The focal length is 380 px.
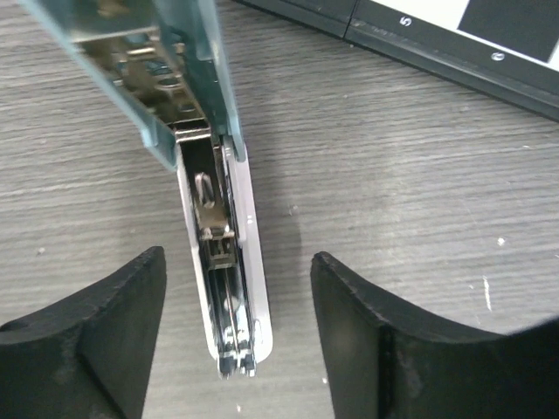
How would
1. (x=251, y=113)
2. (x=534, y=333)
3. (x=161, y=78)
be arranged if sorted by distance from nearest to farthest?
(x=534, y=333) < (x=161, y=78) < (x=251, y=113)

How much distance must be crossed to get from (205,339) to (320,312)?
7.1 centimetres

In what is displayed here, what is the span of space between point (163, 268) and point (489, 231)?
0.142 meters

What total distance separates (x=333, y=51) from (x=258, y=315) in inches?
4.58

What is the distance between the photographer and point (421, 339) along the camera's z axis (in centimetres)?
6.3

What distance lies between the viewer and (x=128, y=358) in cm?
10.0

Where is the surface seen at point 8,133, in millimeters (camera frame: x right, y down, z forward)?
(-118, -33, 154)

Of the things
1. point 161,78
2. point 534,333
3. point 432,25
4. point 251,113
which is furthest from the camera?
point 251,113

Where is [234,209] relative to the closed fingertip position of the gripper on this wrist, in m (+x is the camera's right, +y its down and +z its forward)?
(0.000, -0.020, -0.011)

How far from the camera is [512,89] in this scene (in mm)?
144

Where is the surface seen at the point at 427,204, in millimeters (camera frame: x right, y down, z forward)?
(64, -2, 171)

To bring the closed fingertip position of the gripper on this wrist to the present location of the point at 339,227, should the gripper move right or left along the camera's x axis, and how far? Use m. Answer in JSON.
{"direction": "right", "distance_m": 0.043}

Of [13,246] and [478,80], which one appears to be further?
[13,246]

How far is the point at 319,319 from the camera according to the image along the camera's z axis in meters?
0.138

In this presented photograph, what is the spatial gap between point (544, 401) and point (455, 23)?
13.3cm

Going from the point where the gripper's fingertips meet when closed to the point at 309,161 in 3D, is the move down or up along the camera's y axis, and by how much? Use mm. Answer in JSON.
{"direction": "up", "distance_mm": 40}

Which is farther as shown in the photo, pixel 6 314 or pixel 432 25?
pixel 6 314

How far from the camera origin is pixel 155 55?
70 mm

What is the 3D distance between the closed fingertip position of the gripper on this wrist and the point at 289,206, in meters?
0.035

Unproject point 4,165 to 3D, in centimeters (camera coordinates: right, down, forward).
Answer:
(-12.2, -2.0, 15.6)

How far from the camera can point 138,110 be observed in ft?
0.301

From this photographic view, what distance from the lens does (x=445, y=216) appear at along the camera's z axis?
0.566 ft

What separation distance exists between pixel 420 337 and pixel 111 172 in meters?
0.141

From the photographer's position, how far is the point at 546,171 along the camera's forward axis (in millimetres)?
172

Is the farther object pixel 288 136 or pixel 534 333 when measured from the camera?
pixel 288 136

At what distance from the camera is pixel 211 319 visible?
0.484 feet

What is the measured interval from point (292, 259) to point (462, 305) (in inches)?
3.23
